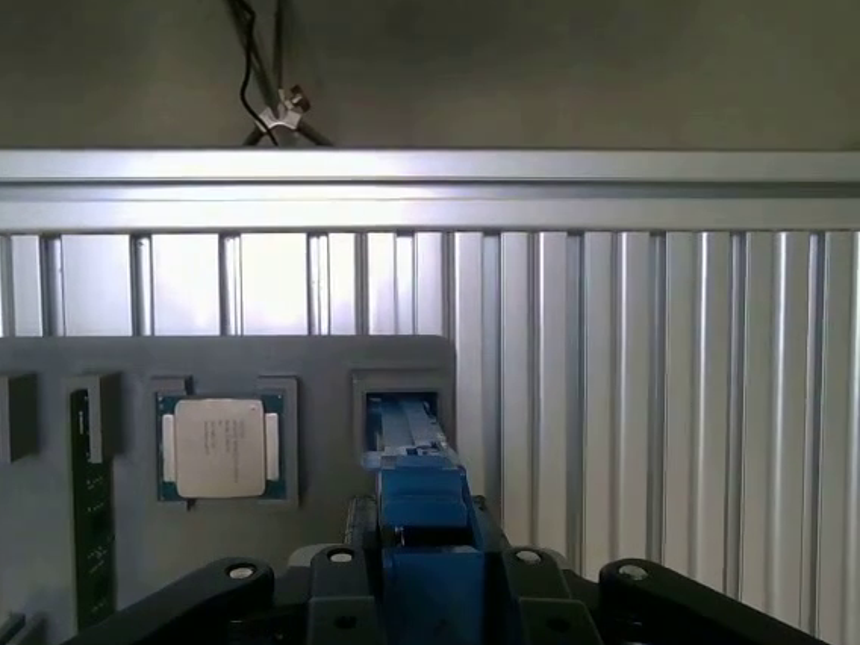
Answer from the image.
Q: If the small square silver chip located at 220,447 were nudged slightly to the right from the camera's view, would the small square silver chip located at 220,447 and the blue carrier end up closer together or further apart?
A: closer together
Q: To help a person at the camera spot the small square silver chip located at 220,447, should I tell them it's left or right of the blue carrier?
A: left
